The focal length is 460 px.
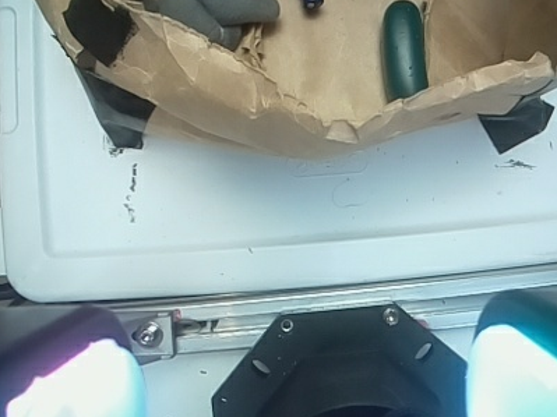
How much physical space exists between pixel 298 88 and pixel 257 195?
0.07 m

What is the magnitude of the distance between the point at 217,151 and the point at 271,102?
0.13m

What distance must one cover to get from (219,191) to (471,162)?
0.15 metres

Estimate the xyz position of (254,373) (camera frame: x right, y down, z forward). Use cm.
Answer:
(-1.4, 9.4, 26.7)

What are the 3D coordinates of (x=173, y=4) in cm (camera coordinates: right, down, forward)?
(-5.7, -11.0, 24.2)

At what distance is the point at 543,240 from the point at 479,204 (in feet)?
0.15

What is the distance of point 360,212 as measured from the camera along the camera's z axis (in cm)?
27.9

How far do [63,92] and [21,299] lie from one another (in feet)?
0.44

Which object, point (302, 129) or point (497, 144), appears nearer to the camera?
point (302, 129)

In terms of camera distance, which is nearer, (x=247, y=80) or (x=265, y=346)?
(x=247, y=80)

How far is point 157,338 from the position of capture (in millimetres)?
280

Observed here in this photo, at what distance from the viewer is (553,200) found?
0.899 ft

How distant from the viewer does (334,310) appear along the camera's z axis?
0.27m

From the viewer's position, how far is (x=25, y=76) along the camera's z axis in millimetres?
288

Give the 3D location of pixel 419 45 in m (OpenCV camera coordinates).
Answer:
(0.083, -0.095, 0.261)

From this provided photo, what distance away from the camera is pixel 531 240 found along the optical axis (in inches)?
10.80

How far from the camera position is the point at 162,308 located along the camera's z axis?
28.5 centimetres

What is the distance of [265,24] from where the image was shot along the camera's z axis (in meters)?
0.28

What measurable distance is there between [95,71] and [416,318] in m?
0.22

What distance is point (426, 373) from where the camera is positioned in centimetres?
25.2
